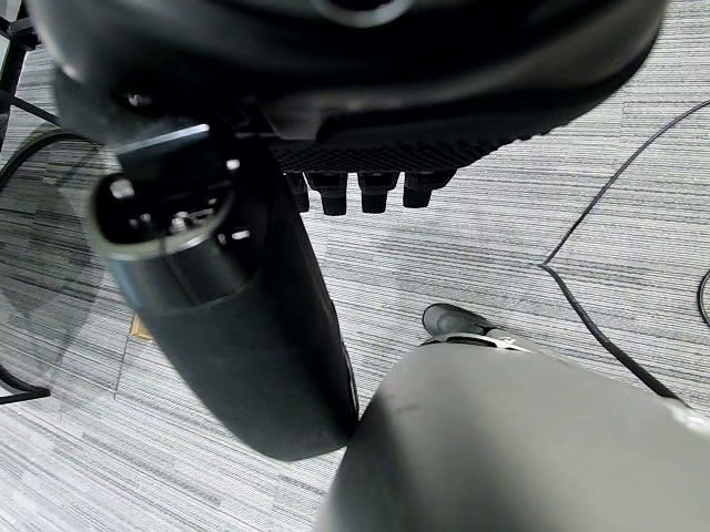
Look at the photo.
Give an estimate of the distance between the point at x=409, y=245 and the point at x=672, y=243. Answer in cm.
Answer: Straight line: 42.9 centimetres.
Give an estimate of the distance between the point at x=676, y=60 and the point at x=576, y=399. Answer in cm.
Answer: Straight line: 78.7 centimetres.
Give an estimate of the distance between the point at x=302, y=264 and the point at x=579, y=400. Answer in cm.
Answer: Straight line: 10.8 centimetres.
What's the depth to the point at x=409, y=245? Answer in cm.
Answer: 65.6 centimetres, roughly.
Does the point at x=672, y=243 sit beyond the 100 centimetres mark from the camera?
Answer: no
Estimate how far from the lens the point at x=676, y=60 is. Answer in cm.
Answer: About 57.0 centimetres from the camera.
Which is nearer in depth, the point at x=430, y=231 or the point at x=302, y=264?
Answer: The point at x=302, y=264 is the nearer one.
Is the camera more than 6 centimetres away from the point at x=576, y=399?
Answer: yes
